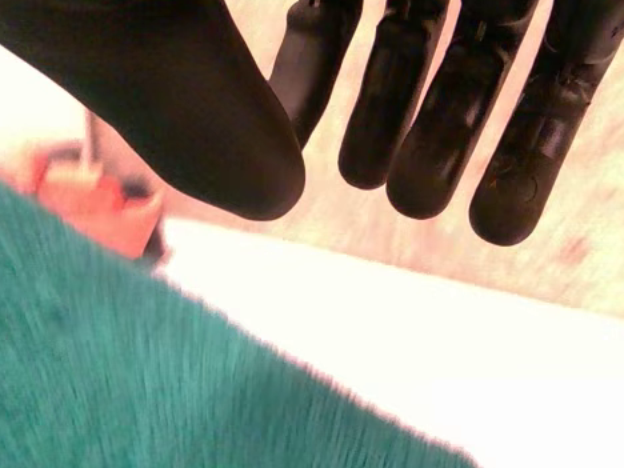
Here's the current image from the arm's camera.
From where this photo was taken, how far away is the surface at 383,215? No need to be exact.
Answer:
67 centimetres or so.
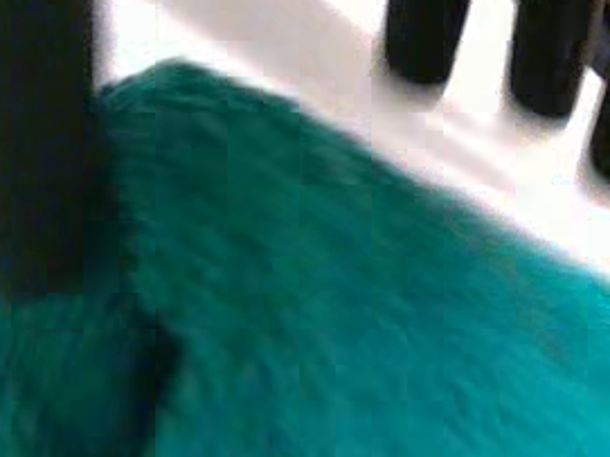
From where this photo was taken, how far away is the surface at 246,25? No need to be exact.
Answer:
30 centimetres or so.
